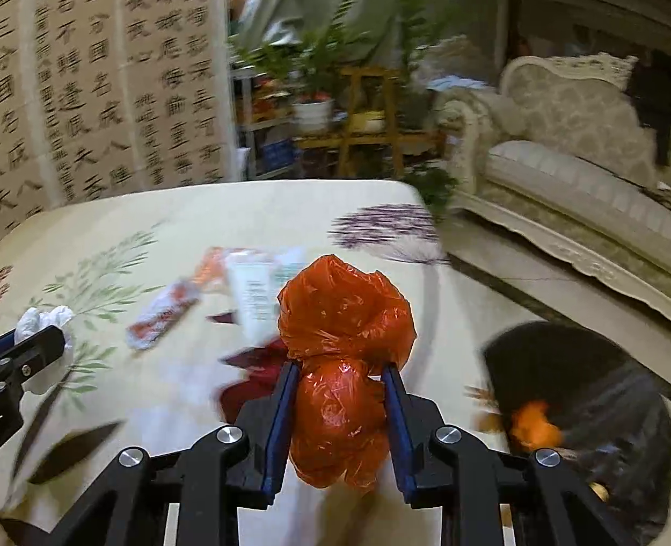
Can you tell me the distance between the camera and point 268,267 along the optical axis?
0.266 m

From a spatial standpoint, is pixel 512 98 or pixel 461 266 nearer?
pixel 461 266

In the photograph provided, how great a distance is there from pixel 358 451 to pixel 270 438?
35 mm

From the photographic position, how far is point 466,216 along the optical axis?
5.562ft

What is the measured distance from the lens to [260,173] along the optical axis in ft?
4.728

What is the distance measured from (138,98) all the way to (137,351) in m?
0.920

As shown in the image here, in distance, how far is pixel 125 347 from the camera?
8.39 inches

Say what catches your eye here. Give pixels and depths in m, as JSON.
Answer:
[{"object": "black bag-lined bin", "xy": [587, 407], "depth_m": 0.288}, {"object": "red-and-white flat wrapper", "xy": [166, 315], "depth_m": 0.227}, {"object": "crumpled orange-red plastic bag", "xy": [343, 369], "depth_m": 0.108}]

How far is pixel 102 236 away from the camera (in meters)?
0.360

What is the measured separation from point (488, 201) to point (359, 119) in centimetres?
75.9

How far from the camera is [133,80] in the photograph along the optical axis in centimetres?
72.5

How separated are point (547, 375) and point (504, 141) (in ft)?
4.813

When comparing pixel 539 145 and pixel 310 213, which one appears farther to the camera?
pixel 539 145

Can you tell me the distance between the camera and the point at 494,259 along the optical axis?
1400 millimetres

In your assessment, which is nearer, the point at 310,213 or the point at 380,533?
the point at 380,533

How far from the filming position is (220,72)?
903 mm

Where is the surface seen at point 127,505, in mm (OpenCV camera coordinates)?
(-44, 47, 46)

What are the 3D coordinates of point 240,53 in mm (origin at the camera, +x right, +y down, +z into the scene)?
(-309, -716, 875)
